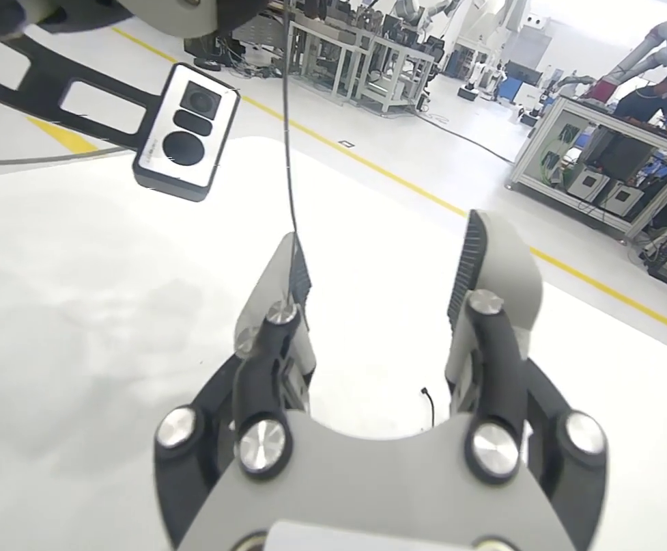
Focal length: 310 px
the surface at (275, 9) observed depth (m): 3.16
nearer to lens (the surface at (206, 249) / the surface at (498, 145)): surface at (206, 249)
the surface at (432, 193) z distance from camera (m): 2.23
